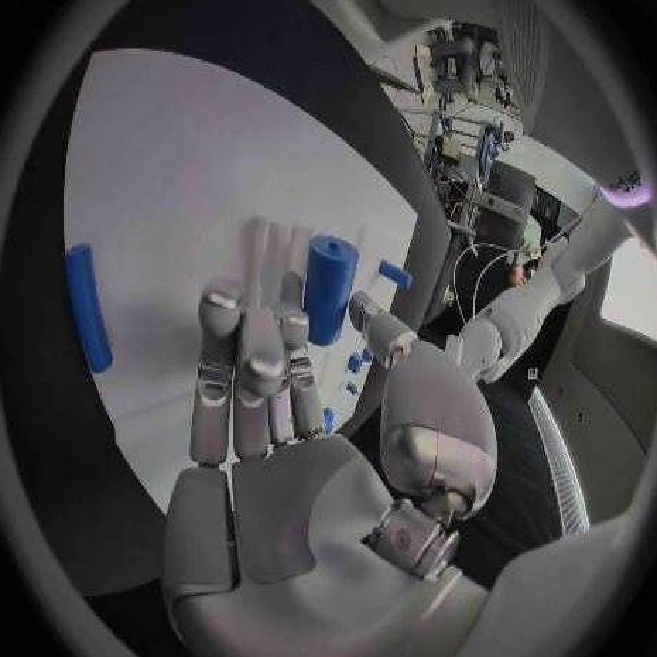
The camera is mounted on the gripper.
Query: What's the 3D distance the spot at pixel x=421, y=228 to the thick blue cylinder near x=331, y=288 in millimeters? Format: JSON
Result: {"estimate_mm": 292}
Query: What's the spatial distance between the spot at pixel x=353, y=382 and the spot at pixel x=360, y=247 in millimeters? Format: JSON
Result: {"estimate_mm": 212}
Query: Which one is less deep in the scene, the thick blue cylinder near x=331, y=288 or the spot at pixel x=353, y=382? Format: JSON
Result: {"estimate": "thick blue cylinder near x=331, y=288"}
